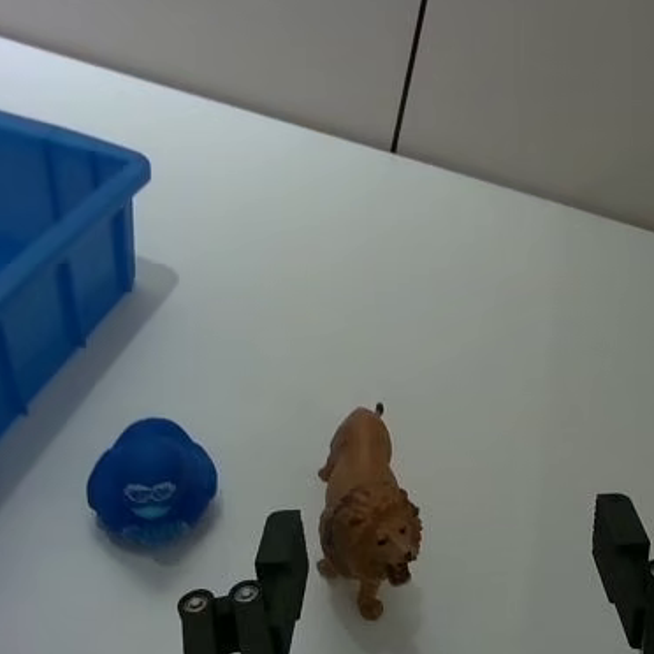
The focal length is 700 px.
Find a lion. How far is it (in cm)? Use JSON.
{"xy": [366, 507], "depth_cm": 22.3}
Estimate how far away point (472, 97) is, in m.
0.538
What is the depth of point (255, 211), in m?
0.463
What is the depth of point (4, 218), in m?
0.370
